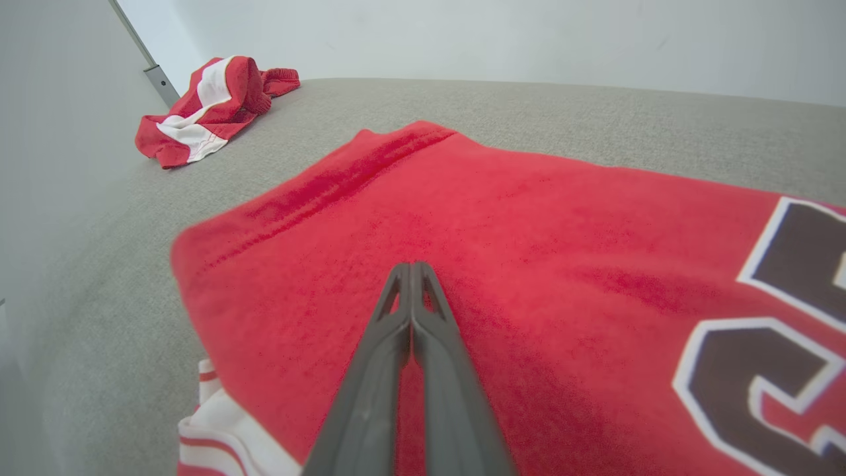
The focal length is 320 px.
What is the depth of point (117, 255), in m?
0.256
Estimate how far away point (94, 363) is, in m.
0.186
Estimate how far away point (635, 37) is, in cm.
37.7
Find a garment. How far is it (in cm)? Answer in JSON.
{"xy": [230, 93], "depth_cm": 35.1}
